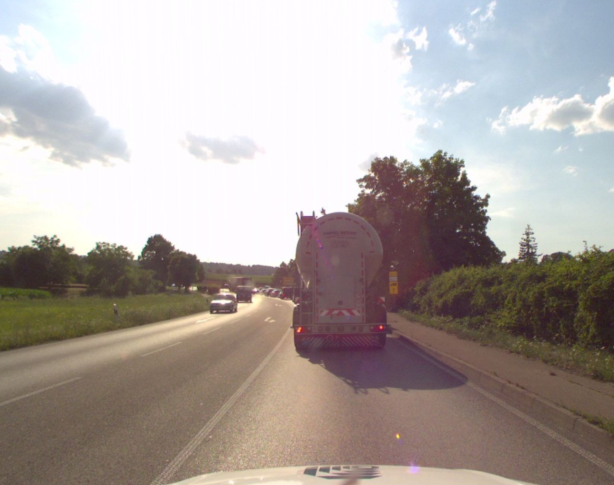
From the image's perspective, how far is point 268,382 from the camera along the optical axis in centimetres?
780

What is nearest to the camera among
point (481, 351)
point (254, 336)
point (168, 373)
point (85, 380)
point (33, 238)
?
point (85, 380)

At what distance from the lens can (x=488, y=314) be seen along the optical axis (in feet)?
46.9

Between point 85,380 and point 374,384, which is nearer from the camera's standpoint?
point 374,384

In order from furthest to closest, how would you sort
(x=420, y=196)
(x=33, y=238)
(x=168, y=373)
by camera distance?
(x=33, y=238), (x=420, y=196), (x=168, y=373)

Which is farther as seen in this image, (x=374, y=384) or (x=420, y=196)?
(x=420, y=196)

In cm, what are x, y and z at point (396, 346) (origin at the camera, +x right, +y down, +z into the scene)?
(251, 286, 1248)

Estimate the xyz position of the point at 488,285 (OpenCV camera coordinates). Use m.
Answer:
(6.69, 1.54, 16.41)

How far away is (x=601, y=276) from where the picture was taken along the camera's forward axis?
9.10 meters

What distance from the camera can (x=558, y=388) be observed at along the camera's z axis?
619cm

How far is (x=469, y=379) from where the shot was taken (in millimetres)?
7739

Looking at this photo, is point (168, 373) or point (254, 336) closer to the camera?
point (168, 373)

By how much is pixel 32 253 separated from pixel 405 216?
63364 millimetres

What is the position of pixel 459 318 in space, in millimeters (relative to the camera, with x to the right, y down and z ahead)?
(5699, 2785, 16539)

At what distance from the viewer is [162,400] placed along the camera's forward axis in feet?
21.6

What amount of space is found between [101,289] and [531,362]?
6977 cm

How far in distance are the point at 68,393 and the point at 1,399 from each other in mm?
836

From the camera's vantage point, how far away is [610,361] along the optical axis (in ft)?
25.3

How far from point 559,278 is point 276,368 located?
743cm

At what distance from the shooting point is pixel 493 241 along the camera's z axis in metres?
32.9

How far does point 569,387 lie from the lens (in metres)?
6.23

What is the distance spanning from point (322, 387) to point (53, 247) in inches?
3354

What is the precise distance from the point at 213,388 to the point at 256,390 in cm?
75
